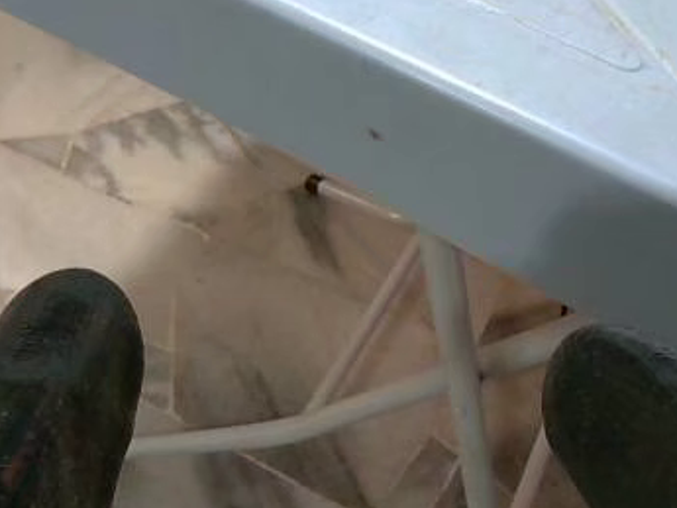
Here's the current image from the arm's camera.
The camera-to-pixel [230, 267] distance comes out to 41 in.
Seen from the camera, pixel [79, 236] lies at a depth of 41 in.
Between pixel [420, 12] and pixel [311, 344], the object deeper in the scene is pixel [311, 344].
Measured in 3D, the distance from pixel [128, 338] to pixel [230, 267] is 38 in.
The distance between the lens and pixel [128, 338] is 4 in.
